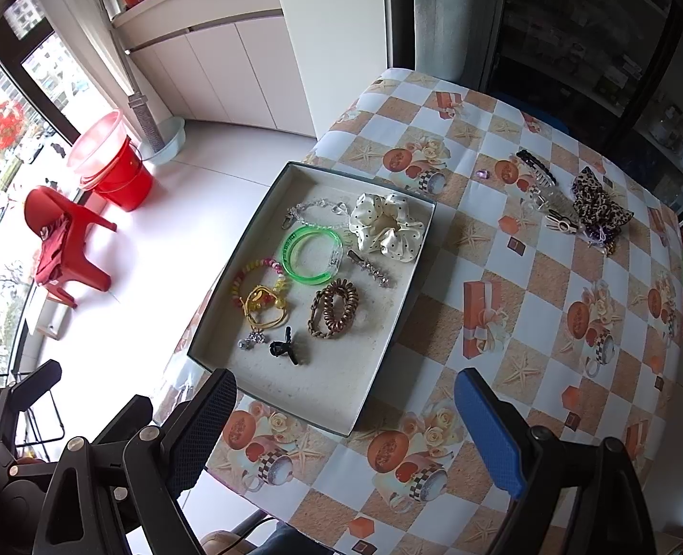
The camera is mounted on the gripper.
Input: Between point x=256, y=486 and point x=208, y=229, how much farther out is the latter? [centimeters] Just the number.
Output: 84.8
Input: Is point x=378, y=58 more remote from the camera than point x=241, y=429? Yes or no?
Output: yes
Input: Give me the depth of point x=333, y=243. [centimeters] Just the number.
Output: 37.1
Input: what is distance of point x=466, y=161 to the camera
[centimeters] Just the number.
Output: 41.0
